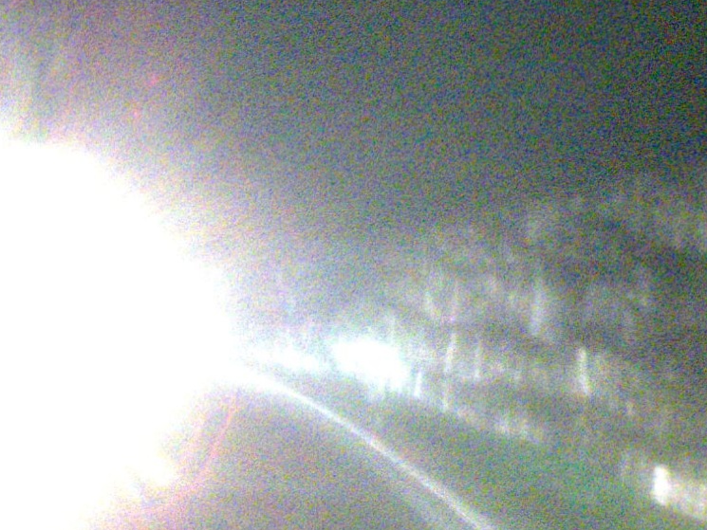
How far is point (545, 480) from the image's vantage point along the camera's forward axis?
24.7 meters

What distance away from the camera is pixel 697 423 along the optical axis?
2006cm

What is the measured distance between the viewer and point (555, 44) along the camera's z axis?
52632mm

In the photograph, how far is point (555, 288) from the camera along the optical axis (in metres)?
30.4

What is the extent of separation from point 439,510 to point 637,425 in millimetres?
1618

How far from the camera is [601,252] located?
27270 millimetres

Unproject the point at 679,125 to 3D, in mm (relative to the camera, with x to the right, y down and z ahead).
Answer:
(4821, -2039, 48186)

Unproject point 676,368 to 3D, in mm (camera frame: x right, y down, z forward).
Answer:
(2084, 663, 21023)

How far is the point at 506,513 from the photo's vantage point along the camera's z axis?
22327mm

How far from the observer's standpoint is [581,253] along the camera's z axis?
28.7m

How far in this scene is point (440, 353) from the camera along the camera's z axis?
42059 mm

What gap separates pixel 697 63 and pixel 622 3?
5.25m

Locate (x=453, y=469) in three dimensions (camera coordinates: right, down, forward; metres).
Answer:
(0.85, 1.72, 27.47)

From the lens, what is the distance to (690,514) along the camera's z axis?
1973 centimetres

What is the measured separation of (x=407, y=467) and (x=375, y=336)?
500 inches

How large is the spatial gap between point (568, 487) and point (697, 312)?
9.75 feet
